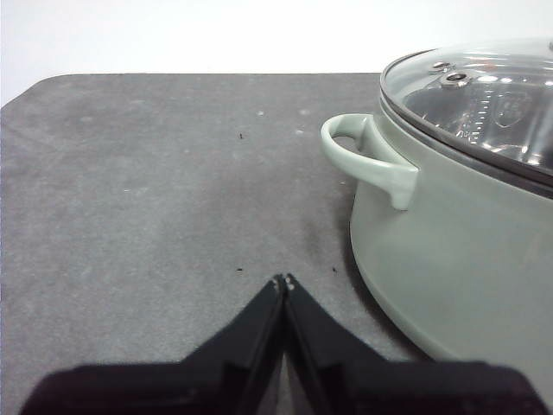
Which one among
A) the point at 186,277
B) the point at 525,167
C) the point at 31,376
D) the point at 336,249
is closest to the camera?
the point at 525,167

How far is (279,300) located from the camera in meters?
0.110

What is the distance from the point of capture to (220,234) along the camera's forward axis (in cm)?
33.7

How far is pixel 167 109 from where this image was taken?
573 mm

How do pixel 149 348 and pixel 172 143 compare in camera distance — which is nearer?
pixel 149 348

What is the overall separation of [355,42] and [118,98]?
42.2 centimetres

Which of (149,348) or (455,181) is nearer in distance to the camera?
(455,181)

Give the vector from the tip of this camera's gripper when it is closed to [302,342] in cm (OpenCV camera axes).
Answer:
(0.4, 0.3, -4.6)

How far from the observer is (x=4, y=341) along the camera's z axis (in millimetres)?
247

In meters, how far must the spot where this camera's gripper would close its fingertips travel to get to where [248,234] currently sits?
0.207

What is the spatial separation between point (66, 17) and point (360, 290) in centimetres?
68.2

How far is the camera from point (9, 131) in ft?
1.649

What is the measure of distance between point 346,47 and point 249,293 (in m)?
0.583

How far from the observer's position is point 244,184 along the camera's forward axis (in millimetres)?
405

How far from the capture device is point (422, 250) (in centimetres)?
20.2

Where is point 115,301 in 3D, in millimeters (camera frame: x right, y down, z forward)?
(-117, 65, 276)

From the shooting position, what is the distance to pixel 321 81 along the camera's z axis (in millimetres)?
692

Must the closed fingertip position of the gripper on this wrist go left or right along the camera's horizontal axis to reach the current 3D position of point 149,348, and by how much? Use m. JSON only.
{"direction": "left", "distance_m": 0.083}

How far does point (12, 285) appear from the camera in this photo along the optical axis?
286 millimetres

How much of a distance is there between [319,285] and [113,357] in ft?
0.469

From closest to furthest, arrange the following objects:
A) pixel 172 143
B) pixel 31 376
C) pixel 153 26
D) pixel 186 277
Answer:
pixel 31 376 < pixel 186 277 < pixel 172 143 < pixel 153 26

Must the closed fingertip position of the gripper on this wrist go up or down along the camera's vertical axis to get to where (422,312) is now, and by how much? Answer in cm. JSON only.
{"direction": "down", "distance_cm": 3.1}

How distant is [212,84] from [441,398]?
678 millimetres

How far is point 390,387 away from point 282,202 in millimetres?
327

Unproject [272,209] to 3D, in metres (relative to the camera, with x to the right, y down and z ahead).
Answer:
(-0.010, 0.002, 0.369)

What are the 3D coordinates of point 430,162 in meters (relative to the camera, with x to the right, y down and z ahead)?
(0.069, -0.021, 0.184)

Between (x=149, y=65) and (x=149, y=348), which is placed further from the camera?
(x=149, y=65)
